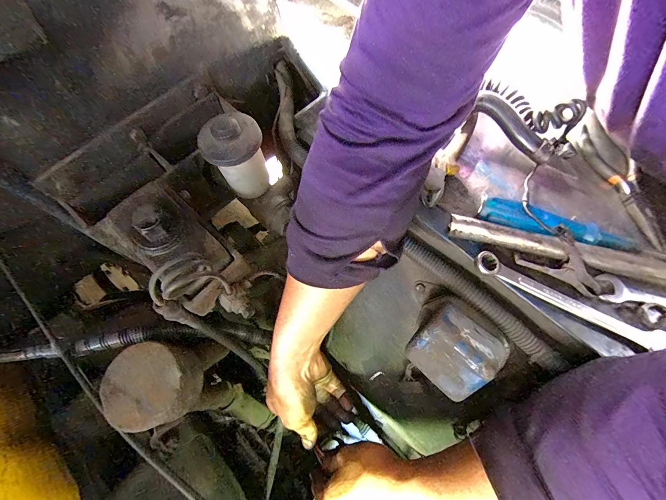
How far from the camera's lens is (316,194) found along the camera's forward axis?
257mm

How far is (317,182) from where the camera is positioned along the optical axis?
254mm

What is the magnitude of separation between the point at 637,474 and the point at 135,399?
0.38m

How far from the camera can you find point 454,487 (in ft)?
0.79

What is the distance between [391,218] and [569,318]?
6.85 inches

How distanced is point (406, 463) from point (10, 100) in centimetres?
45.2

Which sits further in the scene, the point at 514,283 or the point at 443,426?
the point at 443,426

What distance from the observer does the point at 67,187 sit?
320 millimetres

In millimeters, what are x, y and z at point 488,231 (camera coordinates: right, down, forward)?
(140, -16, 275)

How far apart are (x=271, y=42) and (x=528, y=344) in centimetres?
44.8

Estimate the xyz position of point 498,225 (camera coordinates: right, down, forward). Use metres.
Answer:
(0.150, -0.022, 0.277)

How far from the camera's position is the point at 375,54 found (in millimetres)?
202

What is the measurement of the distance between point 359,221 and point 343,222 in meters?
0.01

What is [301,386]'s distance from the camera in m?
0.34

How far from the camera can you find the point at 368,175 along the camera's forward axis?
0.24 m

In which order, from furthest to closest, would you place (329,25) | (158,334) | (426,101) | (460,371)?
(329,25) → (158,334) → (460,371) → (426,101)

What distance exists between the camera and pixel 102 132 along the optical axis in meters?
0.31

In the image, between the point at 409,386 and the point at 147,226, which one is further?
the point at 409,386

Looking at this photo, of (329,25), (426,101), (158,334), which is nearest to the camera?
(426,101)

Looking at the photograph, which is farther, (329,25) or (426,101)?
(329,25)

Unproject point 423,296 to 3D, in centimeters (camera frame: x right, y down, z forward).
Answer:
(9.9, 5.1, 33.4)

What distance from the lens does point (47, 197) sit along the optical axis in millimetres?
313

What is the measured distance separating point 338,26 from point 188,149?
225.7 cm
